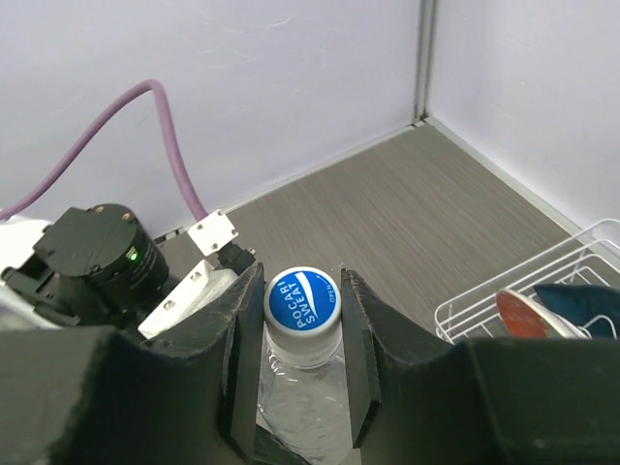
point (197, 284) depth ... 19.4 centimeters
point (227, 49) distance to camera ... 65.5 centimeters
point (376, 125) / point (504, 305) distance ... 57.0 centimeters
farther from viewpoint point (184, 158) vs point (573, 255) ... Point (184, 158)
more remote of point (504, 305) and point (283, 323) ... Point (504, 305)
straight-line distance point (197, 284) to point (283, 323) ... 7.9 centimeters
